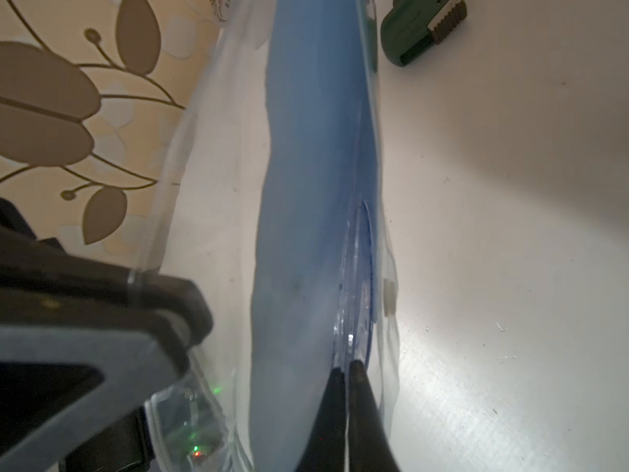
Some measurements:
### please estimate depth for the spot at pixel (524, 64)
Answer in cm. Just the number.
16

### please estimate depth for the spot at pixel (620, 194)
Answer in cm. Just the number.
13

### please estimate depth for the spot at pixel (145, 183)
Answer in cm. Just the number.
55

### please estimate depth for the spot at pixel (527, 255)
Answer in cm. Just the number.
16

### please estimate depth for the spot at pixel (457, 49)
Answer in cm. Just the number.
19

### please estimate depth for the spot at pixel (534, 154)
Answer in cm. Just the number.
16

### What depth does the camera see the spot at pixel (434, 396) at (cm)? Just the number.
20

